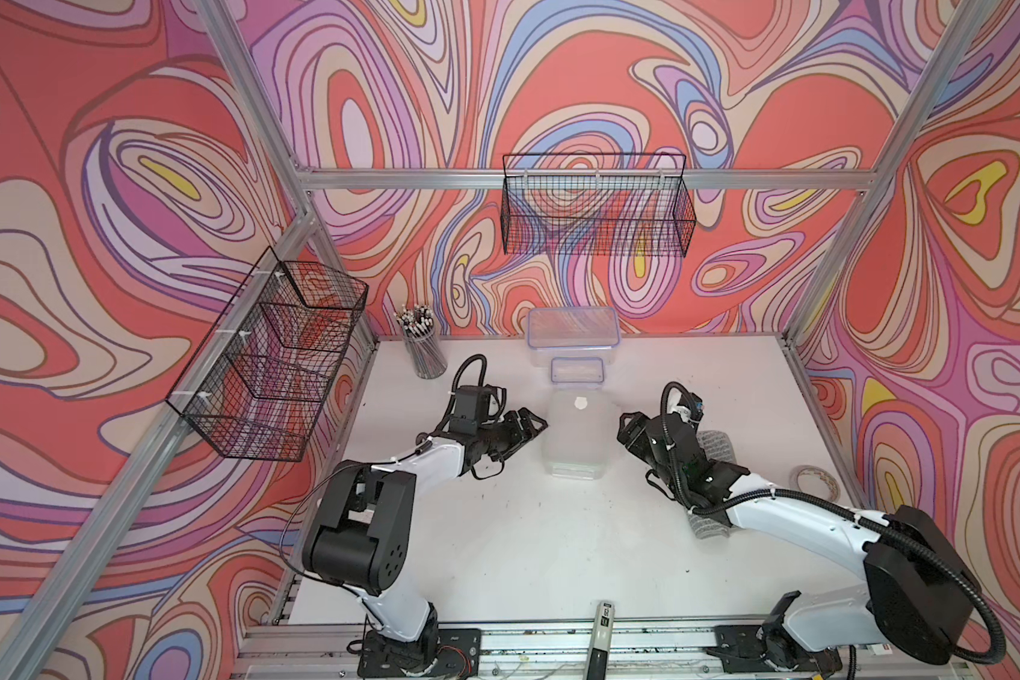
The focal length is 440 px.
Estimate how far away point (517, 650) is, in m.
0.760
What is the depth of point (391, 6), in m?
0.722
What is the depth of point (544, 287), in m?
1.146
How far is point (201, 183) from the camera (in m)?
0.688
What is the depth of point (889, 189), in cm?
90.2
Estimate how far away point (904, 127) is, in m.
0.828
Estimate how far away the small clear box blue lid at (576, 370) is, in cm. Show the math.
Endpoints: (549, 370), (603, 370)
Real size ~ 14.0 cm
Size in the image = 603 - 549 = 54 px
Depth = focal length * real size / size in the image = 440 * 14.0 / 54 = 114.1 cm
